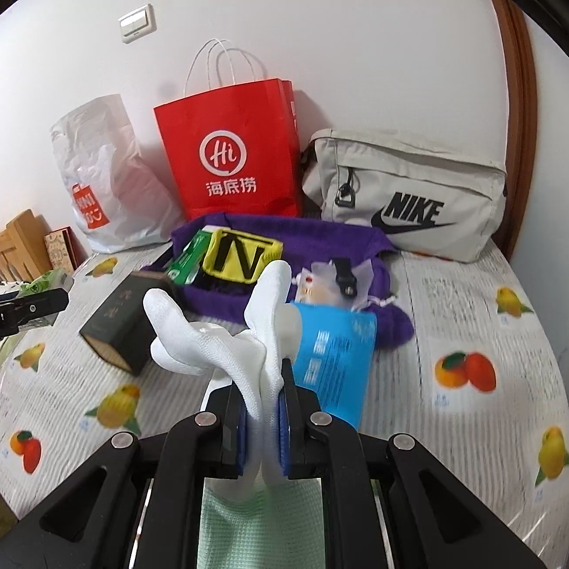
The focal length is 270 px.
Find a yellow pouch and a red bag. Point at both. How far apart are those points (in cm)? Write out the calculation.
Yellow pouch: pixel (236, 255), depth ≈ 37.3 cm
Red bag: pixel (231, 141), depth ≈ 39.1 cm
Gap in the image plane ≈ 20.1 cm
Depth gap = 39.1 − 37.3 = 1.8 cm
Straight-line distance = √(gap in the image plane² + depth gap²) = √(20.1² + 1.8²) = 20.2 cm
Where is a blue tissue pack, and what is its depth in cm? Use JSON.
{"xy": [334, 360], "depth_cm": 20.3}
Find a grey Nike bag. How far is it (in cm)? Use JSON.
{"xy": [438, 200], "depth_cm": 31.9}
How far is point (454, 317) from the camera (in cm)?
28.1
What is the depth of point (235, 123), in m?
0.368
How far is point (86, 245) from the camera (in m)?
0.779
